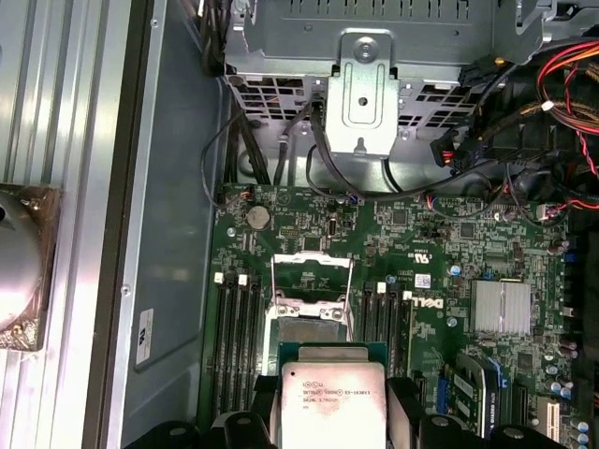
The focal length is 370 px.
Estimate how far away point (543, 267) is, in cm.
31.0
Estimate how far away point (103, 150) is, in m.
0.36
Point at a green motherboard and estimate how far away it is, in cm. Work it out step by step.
Pixel: (460, 296)
Opposite edges: (207, 304), (562, 320)
Apparent size = √((562 - 207)² + (320 - 304)²) = 355 px
Physical size ≈ 30.2 cm
Distance = focal length × physical size / apparent size = 370 × 30.2 / 355 = 31.5 cm
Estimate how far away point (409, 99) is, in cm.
28.0
